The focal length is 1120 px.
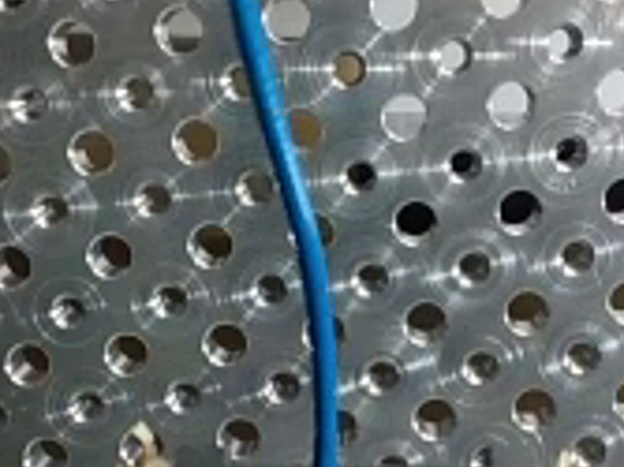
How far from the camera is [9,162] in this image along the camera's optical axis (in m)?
0.22

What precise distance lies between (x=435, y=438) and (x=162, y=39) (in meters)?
0.09

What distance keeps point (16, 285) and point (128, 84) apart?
45 mm

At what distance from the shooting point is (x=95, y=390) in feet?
0.74

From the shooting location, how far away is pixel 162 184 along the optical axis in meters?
0.22

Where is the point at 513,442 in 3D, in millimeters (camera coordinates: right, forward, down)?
(41, 223, 42)

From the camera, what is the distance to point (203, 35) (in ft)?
0.70

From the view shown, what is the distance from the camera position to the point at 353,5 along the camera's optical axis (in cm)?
21.1

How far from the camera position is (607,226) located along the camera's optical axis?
0.706ft

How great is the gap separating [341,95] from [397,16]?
17 mm

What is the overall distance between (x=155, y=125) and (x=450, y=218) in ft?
0.19

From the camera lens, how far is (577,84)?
8.33 inches

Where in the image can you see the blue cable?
(300, 244)

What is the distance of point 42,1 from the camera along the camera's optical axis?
21.4 centimetres

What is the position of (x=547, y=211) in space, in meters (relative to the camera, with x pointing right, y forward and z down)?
(0.045, 0.216, -0.004)
